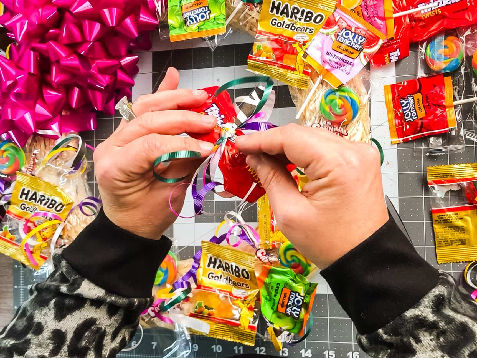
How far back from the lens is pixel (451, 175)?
46.3 centimetres

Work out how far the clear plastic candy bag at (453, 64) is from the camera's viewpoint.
45.6 centimetres

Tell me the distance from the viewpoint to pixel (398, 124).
47.6 centimetres

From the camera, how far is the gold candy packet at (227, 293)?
47.1 centimetres

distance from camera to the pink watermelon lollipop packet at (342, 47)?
43.3 centimetres

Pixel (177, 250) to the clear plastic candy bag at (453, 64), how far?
38.6 centimetres

